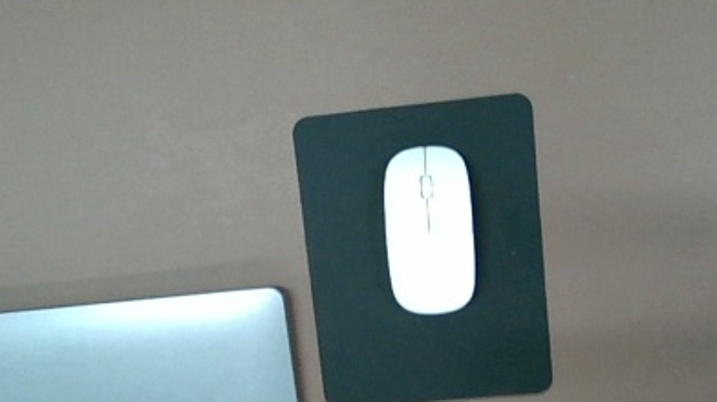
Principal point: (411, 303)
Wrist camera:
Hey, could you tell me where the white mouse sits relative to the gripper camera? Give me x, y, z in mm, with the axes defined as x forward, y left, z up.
(470, -11, 77)
